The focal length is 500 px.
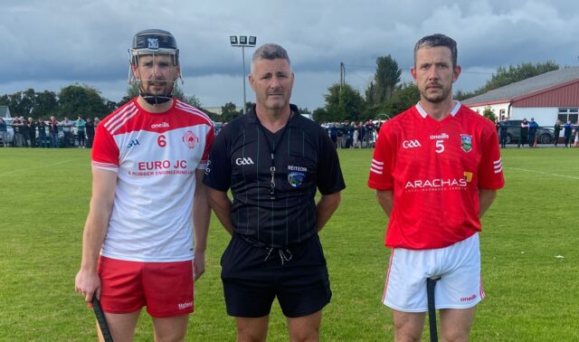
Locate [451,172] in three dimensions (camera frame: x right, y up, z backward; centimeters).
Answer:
(91, -1, -279)

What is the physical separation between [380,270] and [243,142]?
329cm

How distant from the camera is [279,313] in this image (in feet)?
14.9

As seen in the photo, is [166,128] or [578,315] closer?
[166,128]

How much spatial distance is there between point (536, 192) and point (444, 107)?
31.7ft

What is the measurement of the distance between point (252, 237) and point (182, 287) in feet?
1.54

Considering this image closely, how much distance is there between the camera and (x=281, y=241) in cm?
278

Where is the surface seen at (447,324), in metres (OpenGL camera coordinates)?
(0.90, -0.88, -2.86)

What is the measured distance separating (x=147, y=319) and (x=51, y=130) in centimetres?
2785

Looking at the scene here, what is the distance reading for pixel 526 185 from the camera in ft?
41.1

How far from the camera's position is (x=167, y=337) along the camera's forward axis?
2756 mm

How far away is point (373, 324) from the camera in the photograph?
4.20 meters

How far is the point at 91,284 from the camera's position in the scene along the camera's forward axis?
8.55ft

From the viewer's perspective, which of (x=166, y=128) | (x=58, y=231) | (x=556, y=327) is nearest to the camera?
(x=166, y=128)

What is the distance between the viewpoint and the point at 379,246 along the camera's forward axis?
661 cm

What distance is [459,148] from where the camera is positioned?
2.80 m

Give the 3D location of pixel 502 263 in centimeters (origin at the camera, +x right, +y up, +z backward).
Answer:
(245, -106, -574)

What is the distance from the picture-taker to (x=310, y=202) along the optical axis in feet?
9.46

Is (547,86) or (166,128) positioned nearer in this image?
(166,128)

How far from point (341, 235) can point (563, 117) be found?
39638 mm

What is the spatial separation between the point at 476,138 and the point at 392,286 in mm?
981

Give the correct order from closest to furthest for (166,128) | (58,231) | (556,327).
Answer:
1. (166,128)
2. (556,327)
3. (58,231)

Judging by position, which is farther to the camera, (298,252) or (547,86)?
(547,86)
